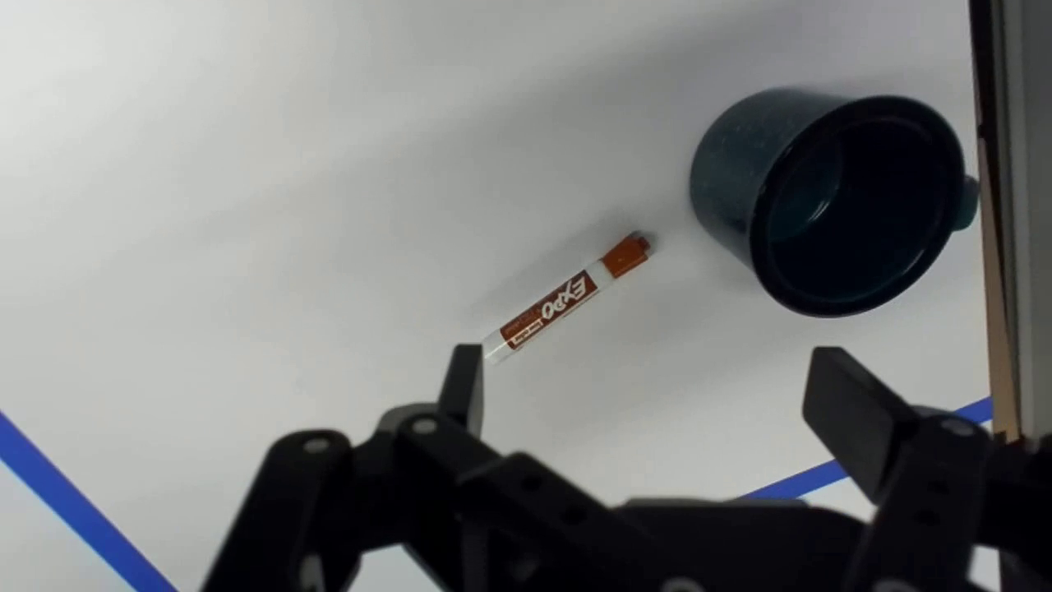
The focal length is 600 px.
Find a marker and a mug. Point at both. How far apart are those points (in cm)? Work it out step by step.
Marker: pixel (626, 256), depth: about 35.6 cm
Mug: pixel (834, 194), depth: about 34.5 cm
Difference in the image plane: about 12.2 cm
Depth difference = 35.6 - 34.5 = 1.1 cm
Straight-line distance = sqrt(difference in the image plane^2 + depth difference^2) = sqrt(12.2^2 + 1.1^2) = 12.2 cm
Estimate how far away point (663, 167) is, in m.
0.346
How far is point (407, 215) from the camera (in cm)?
33.8
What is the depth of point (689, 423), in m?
0.426
